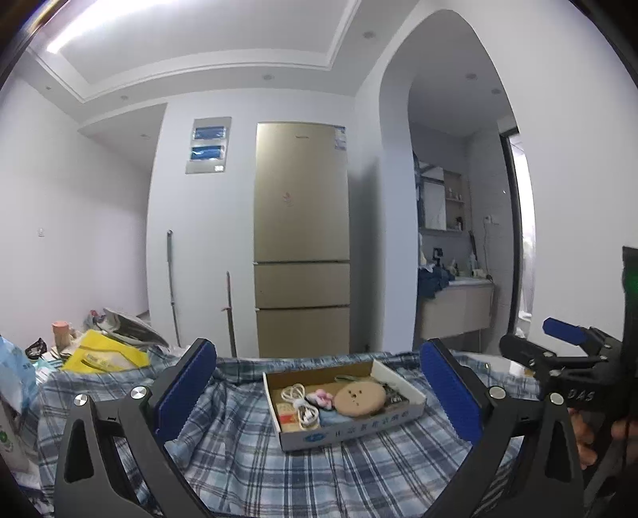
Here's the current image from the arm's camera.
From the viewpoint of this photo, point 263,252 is 1.261 meters away.
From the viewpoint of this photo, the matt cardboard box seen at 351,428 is 0.286 meters away.
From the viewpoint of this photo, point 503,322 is 1.664 meters away.
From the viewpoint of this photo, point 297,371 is 0.449 meters away.
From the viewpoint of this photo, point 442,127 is 1.916 meters away.
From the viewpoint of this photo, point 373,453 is 0.259 meters away.
